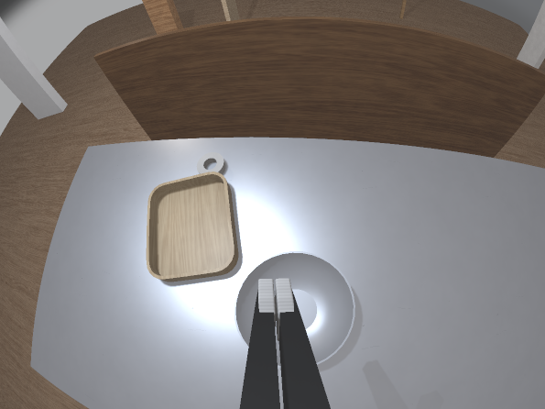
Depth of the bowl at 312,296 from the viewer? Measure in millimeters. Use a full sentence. The photo places the bowl at 312,296 at a depth of 440 millimetres.
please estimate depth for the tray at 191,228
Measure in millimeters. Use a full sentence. The camera is separated from the tray at 191,228 by 523 millimetres.
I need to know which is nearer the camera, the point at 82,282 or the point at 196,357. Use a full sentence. In the comparison between the point at 82,282 and the point at 196,357, the closer to the camera is the point at 196,357.
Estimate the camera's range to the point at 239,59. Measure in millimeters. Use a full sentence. From the look of it, the point at 239,59 is 678 millimetres from the camera.
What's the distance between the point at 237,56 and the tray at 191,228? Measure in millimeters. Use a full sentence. distance from the point at 237,56 to the tray at 191,228 is roughly 516 millimetres
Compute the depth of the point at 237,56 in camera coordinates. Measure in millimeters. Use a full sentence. The distance from the camera to the point at 237,56 comes out to 669 millimetres.
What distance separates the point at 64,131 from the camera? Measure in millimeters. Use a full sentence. From where the picture was taken, the point at 64,131 is about 1907 millimetres away.
